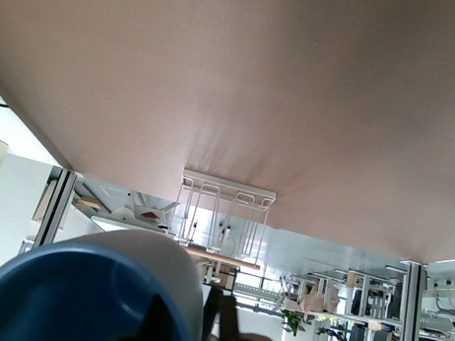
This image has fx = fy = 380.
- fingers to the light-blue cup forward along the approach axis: 2.9 cm.
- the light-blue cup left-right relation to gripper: Left.
